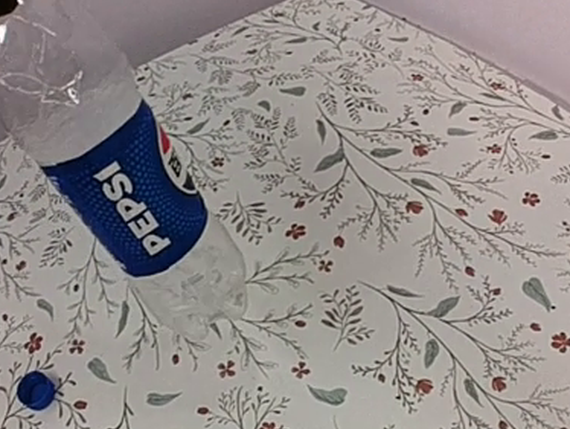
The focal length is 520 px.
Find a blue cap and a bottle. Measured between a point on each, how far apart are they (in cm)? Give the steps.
Blue cap: at (37, 390), depth ≈ 37.0 cm
Bottle: at (67, 103), depth ≈ 19.2 cm
Offset across the image ≈ 20.9 cm
Depth offset = 37.0 − 19.2 = 17.8 cm
Distance = √(offset across the image² + depth offset²) = √(20.9² + 17.8²) = 27.5 cm
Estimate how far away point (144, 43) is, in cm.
73.3
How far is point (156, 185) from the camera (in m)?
0.23
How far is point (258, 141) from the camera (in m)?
0.54
